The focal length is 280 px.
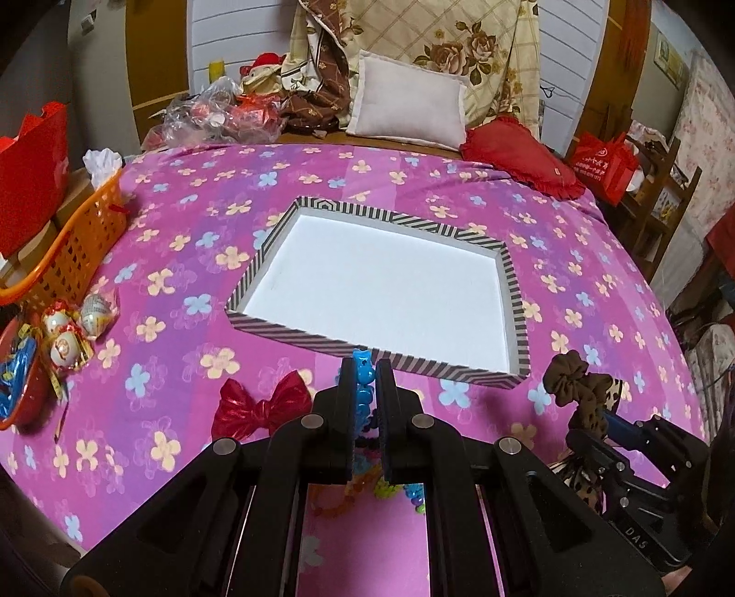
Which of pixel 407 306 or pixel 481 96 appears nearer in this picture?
pixel 407 306

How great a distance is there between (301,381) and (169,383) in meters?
0.153

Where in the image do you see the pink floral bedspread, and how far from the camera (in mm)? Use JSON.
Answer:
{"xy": [597, 257], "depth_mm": 492}

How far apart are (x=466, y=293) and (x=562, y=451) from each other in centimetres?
24.3

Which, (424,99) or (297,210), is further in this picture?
(424,99)

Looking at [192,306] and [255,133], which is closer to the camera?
[192,306]

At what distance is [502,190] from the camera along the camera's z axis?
1.978 feet

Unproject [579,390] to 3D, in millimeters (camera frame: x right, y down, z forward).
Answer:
(144, 60, 142)

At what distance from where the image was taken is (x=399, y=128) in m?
0.784

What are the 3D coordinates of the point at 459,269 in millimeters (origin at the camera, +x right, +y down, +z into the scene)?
(138, -45, 390)

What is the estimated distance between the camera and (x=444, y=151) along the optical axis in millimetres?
804

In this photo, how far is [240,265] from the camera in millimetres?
356

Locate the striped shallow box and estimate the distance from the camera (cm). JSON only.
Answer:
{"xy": [512, 294], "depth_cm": 33.8}

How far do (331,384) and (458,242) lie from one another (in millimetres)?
285

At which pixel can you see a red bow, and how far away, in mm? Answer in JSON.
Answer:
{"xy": [261, 407], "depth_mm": 227}

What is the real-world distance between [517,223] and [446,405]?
42.8 centimetres

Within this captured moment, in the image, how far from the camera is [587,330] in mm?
348

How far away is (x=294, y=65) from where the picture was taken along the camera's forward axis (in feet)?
2.285

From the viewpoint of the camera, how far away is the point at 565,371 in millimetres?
151

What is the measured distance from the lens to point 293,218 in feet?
1.336
